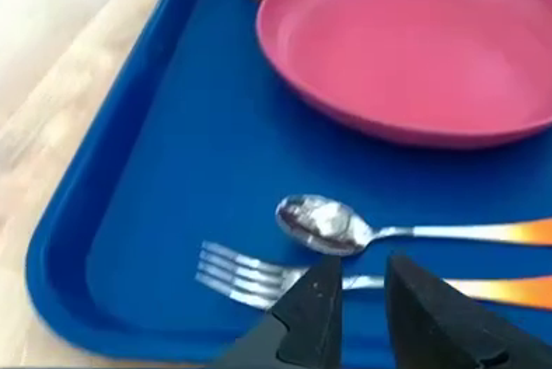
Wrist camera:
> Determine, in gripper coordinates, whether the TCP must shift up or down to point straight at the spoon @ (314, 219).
Down
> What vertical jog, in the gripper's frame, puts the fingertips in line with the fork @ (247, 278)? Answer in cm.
Down 6.5 cm
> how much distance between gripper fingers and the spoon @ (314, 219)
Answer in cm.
About 13.7 cm
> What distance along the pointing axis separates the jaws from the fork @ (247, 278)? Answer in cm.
About 11.3 cm
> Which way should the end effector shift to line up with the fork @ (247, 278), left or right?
Left
